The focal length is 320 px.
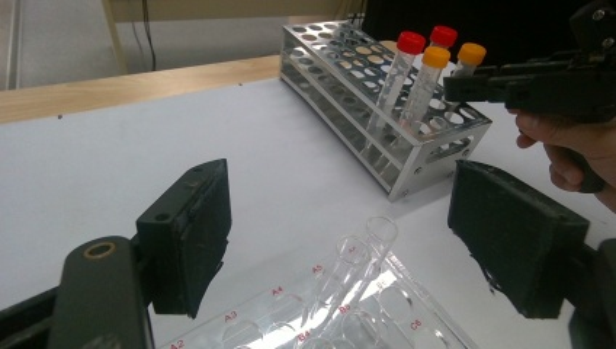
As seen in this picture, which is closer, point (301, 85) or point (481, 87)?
point (481, 87)

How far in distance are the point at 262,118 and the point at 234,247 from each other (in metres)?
0.17

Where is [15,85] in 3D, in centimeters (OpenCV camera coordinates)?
(-137.3, -42.0, 147.0)

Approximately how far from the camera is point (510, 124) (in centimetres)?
44.9

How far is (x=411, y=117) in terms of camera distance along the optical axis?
0.925ft

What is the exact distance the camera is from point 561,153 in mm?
258

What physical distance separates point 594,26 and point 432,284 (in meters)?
0.21

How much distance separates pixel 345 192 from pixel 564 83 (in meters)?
0.18

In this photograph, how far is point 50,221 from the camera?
0.777ft

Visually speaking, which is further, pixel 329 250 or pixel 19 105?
pixel 19 105

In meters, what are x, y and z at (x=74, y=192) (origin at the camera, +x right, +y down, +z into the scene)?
(-0.192, 0.015, 0.258)

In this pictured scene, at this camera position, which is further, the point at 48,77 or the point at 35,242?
the point at 48,77

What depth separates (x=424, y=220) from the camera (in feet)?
0.97

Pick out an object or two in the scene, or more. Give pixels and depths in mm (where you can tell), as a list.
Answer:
- clear well plate [291, 311]
- rack [363, 80]: 318 mm

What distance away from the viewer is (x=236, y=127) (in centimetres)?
35.1

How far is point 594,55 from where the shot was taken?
0.22 m

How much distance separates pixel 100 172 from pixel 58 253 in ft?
0.27

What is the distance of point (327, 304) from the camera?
0.498 feet
